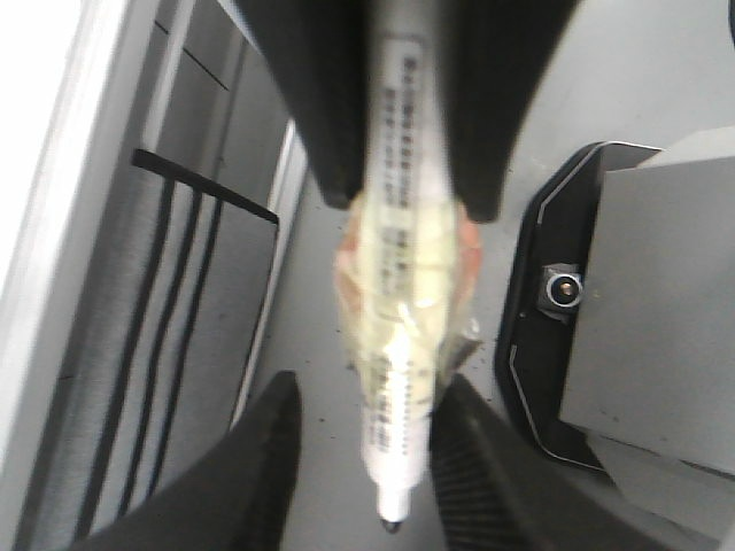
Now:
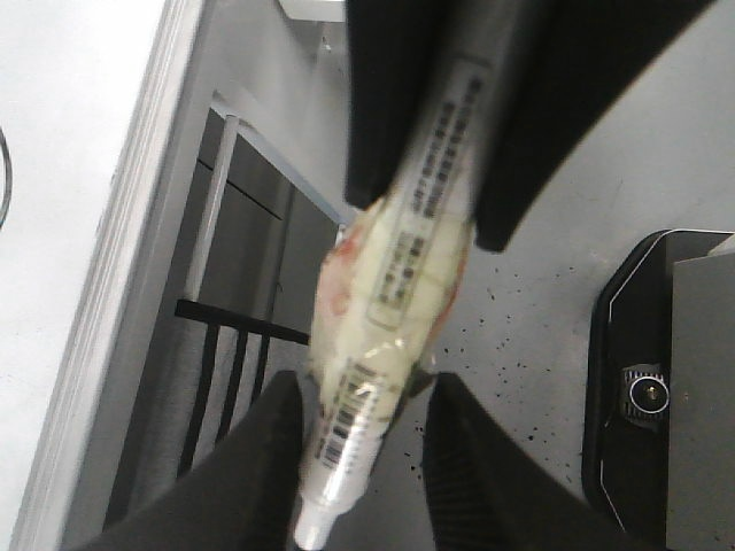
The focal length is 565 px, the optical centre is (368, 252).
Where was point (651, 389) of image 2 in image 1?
[567, 286]
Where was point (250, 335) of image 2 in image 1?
[205, 196]
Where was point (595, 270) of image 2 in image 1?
[532, 174]
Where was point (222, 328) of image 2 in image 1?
[177, 184]
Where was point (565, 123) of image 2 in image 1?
moved
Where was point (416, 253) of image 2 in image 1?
moved
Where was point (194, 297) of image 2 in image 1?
[151, 149]
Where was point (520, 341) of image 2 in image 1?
hidden
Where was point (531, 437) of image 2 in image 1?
hidden
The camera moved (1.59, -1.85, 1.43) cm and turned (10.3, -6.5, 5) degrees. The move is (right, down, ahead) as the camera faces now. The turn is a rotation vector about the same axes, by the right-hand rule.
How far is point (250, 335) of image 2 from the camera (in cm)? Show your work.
In image 1: (205, 196)
Lens distortion: small
Corrected for the turn = (205, 196) rotated by (-10.3, 6.5, -5) degrees = (273, 309)
Parallax in y = 309 − 335 = -26 px
Pixels from centre = 309 − 252 = 57 px
Depth = (focal length × move down − pixels from centre × move ahead) / parallax = (565 × (-1.85) − 57 × 1.43) / (-26) = (-1045.25 − 81.51) / (-26) = -1126.76 / (-26) = 43.3 cm
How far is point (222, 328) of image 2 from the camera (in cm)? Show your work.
In image 1: (177, 184)
Lens distortion: small
Corrected for the turn = (177, 184) rotated by (-10.3, 6.5, -5) degrees = (246, 300)
Parallax in y = 300 − 328 = -28 px
Pixels from centre = 300 − 252 = 48 px
Depth = (focal length × move down − pixels from centre × move ahead) / parallax = (565 × (-1.85) − 48 × 1.43) / (-28) = (-1045.25 − 68.64) / (-28) = -1113.89 / (-28) = 39.8 cm
